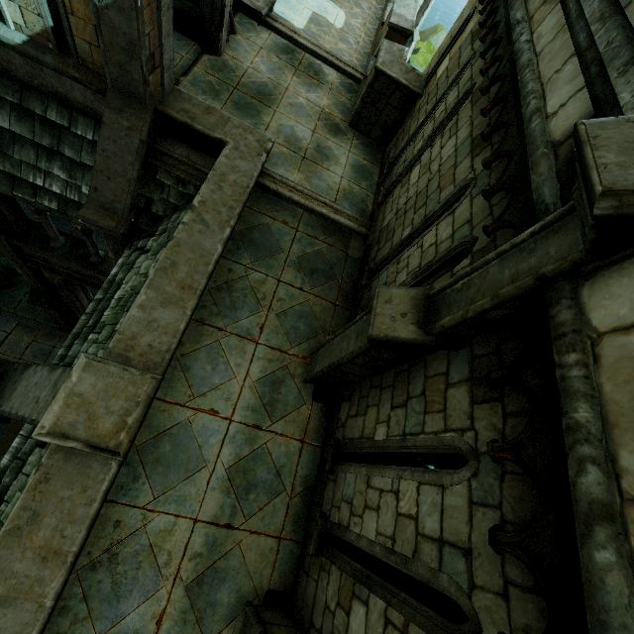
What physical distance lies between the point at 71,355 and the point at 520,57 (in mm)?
7450

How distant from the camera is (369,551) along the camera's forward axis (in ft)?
10.5

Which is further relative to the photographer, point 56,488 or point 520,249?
point 56,488

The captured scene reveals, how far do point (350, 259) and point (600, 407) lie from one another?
5522 mm

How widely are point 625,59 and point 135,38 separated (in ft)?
18.6

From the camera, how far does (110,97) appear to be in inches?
207

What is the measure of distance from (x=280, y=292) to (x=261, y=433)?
246 centimetres

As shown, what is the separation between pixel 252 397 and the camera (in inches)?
197

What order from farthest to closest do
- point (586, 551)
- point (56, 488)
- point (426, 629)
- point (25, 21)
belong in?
point (25, 21)
point (56, 488)
point (426, 629)
point (586, 551)

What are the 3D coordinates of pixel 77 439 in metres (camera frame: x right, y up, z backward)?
(-2.52, -1.29, -3.35)

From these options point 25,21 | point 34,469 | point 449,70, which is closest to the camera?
point 34,469

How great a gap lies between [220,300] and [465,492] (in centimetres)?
438

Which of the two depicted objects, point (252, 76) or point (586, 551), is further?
point (252, 76)

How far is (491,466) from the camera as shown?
89.5 inches

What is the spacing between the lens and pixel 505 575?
6.30 ft

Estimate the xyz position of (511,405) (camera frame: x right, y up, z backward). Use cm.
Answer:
(141, -64, -230)

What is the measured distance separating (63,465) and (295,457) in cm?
289

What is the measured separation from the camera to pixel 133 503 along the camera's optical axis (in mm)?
3990

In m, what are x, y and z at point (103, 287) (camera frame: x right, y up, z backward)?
(-4.16, 0.57, -6.18)

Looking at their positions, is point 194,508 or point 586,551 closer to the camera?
point 586,551

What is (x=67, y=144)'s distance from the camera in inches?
237

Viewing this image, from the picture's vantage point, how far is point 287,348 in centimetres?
553

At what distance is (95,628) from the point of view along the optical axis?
11.4 feet
